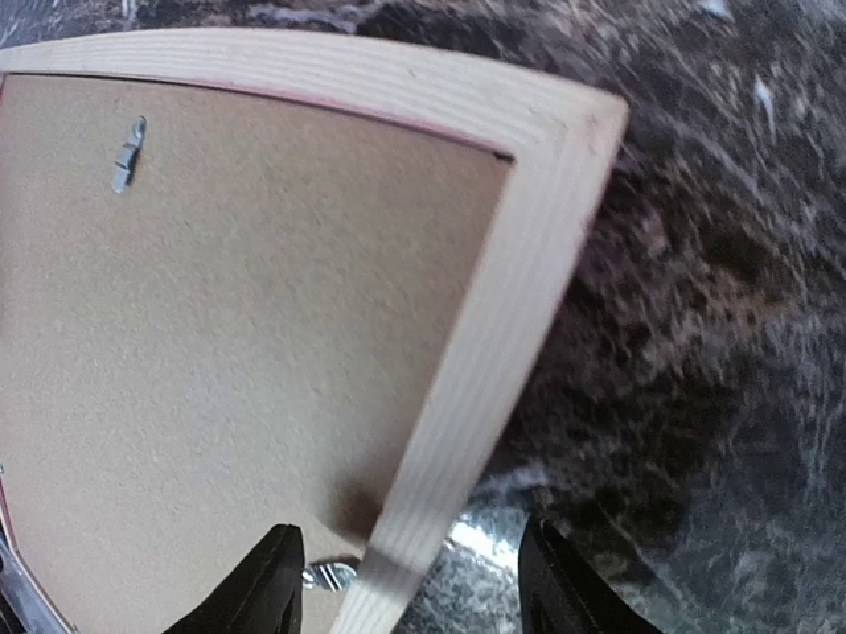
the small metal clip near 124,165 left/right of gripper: Left
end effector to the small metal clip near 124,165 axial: 0.061 m
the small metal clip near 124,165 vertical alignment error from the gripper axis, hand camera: 0.080 m up
